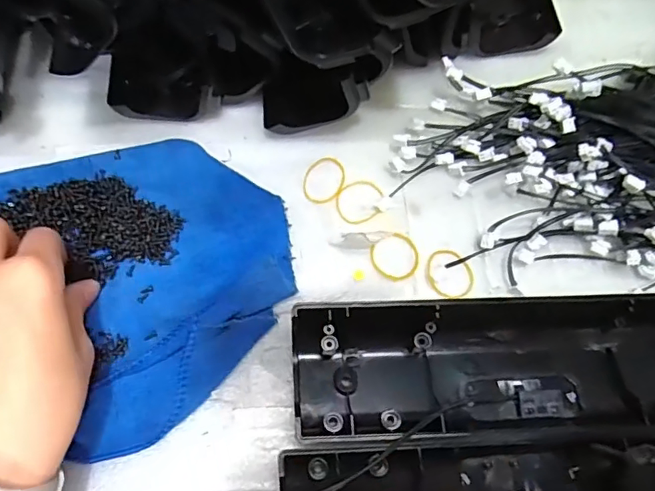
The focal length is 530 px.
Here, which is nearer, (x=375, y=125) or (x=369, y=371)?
(x=369, y=371)

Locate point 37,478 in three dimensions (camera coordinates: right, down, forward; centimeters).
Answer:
(-11.4, 9.2, 19.9)

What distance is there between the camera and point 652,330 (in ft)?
1.021

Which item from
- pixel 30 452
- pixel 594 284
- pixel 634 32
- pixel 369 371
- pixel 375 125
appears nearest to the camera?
pixel 30 452

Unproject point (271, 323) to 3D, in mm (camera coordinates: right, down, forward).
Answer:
(-33, 45, 303)

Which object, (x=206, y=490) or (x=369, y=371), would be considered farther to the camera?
(x=369, y=371)

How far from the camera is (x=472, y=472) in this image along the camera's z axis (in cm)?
27.7

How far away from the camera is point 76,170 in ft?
1.046

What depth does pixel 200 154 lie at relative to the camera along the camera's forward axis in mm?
325

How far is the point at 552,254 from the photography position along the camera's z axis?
0.334 m

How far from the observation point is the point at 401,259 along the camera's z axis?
0.324 metres

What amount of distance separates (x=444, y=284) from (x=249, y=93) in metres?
0.175

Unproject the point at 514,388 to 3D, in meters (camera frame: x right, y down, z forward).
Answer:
(0.103, 0.079, 0.297)

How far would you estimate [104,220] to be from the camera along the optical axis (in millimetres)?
308

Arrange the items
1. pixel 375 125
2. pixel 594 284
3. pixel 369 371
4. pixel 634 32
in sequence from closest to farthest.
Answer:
1. pixel 369 371
2. pixel 594 284
3. pixel 375 125
4. pixel 634 32

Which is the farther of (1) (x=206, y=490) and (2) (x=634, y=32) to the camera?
(2) (x=634, y=32)

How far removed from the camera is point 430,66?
37.8 cm

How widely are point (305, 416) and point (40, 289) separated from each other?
0.474 ft

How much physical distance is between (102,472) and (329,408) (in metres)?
0.124

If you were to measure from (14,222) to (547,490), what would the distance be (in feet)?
1.075

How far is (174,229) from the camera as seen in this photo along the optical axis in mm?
312

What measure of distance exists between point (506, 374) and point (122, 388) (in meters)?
0.211

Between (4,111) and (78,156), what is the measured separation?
63 millimetres
